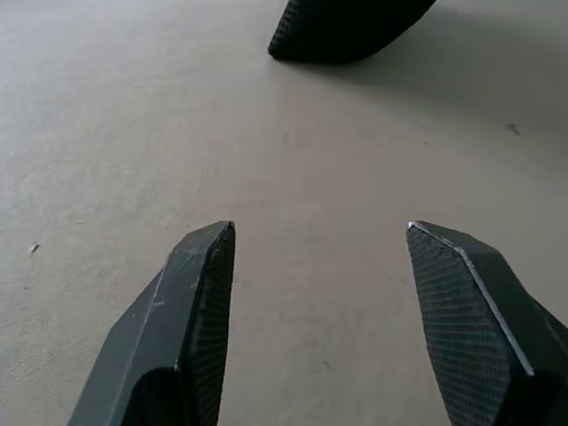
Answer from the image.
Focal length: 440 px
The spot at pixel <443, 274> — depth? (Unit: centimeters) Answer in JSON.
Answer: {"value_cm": 8.3}
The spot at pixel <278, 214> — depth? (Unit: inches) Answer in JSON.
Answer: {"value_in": 6.4}
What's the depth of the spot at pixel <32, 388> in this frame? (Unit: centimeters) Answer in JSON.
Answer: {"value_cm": 11.8}
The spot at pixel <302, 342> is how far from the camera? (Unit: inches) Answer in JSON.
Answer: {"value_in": 5.2}
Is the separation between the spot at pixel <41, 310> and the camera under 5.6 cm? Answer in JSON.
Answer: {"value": false}
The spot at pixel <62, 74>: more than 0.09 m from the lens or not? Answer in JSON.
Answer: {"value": true}
